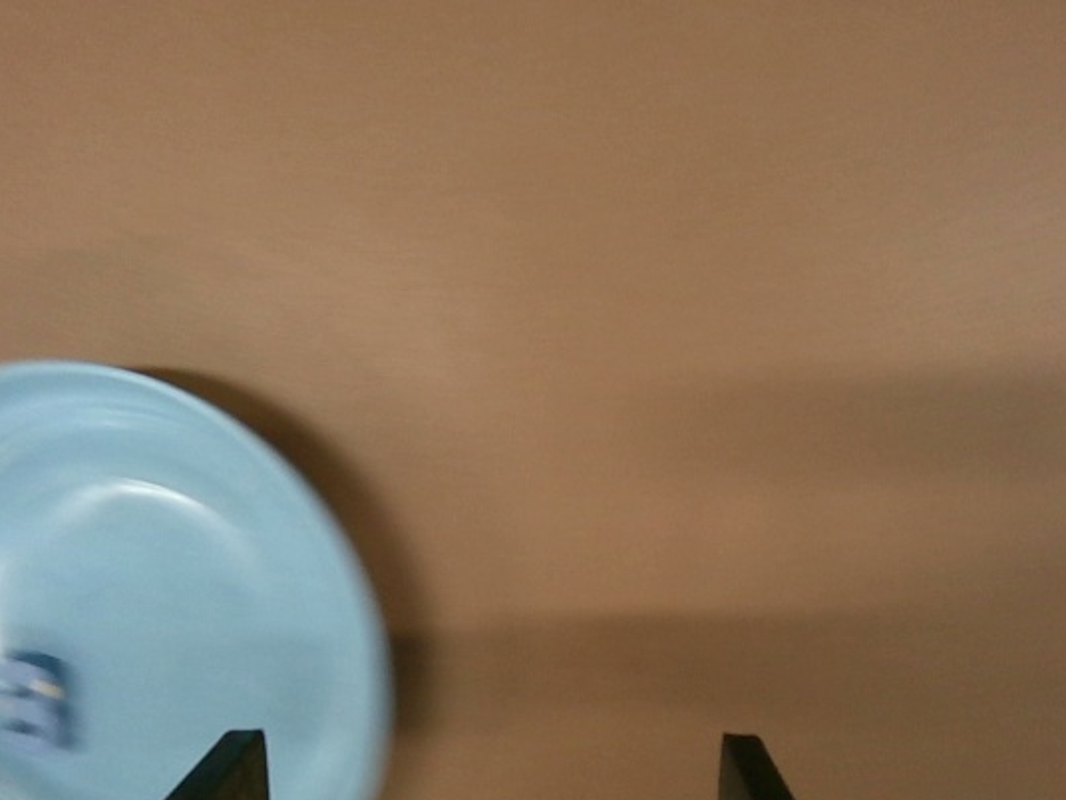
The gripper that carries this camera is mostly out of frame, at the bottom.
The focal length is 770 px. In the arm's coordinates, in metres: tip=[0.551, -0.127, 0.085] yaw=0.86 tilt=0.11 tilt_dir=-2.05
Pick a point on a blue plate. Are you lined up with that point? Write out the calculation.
Blue plate: pixel (118, 635)
Spot straight below the gripper: (541, 641)
Gap right in the picture ≈ -0.149 m
Gap up in the picture ≈ 0.001 m
Picture right, in the arm's axes = (cos(yaw), sin(yaw)) = (cos(0.86), sin(0.86)) = (0.652, 0.758)
Picture up, in the arm's axes = (-sin(yaw), cos(yaw)) = (-0.758, 0.652)
Move = gap right × picture right + gap up × picture up = -0.149 × (0.652, 0.758) + 0.001 × (-0.758, 0.652) = (-0.098, -0.112) m
New position = tip + move = (0.551, -0.127) + (-0.098, -0.112) = (0.453, -0.239) m
Length of the move = √((-0.098)² + (-0.112)²) = 0.149 m
Lined up (within 0.02 m)? 0.149 ≥ 0.02, so no
